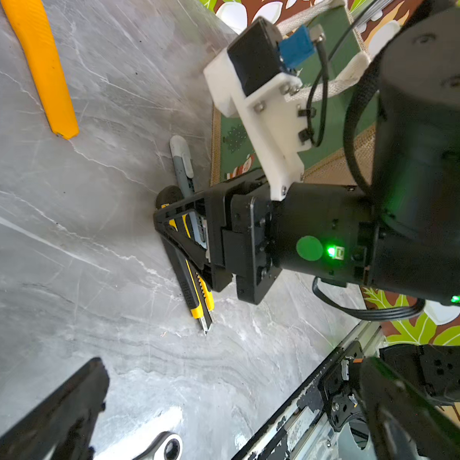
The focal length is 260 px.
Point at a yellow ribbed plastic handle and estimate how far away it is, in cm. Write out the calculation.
Pixel: (61, 125)
Opposite edges: (31, 71), (59, 59)
Size in the image = √((59 - 31)² + (71 - 59)²) = 30 px
Physical size ≈ 2.8 cm
Distance = focal length · physical size / size in the image = 260 · 2.8 / 30 = 24.3 cm
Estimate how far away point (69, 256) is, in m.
0.215
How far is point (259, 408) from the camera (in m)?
0.311
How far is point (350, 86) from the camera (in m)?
0.233
